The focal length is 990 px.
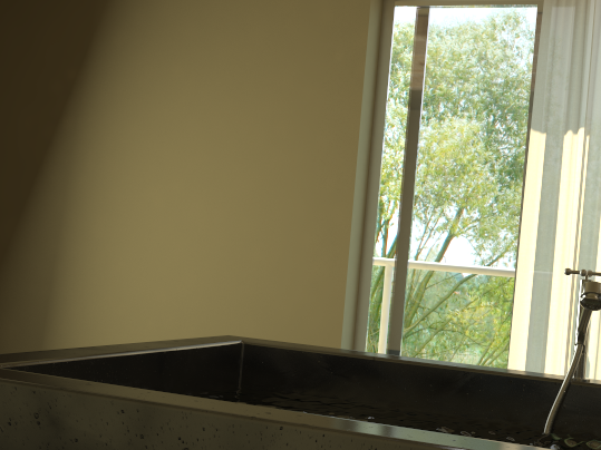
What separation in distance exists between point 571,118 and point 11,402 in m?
3.31

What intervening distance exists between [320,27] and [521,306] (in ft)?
5.59

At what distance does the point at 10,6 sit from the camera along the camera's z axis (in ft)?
18.9

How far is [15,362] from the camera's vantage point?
1755 mm

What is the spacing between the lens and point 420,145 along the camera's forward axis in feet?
15.8

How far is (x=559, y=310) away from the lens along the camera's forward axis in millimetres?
4279

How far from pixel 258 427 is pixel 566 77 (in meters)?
3.35

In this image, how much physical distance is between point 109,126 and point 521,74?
7.24ft

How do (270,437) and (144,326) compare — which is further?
(144,326)

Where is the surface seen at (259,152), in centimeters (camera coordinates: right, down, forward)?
(-20, -37, 502)

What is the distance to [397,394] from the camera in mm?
2297

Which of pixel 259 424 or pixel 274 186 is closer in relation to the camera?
pixel 259 424

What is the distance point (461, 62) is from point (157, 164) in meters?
1.67

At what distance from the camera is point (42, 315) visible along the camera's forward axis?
552cm

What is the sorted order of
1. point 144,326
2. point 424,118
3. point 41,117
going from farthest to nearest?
point 41,117 > point 144,326 > point 424,118

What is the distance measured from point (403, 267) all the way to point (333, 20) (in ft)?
4.14

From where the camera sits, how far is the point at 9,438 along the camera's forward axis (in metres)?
1.54

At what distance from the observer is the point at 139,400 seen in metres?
1.44

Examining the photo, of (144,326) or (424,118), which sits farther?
(144,326)

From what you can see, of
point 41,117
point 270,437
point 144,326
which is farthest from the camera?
point 41,117

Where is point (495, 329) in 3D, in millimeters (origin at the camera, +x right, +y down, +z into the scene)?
(923, 494, 4610)

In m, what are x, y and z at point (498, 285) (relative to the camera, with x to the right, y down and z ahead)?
(0.94, 0.29, 4.62)

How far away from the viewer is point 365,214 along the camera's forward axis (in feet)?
16.2
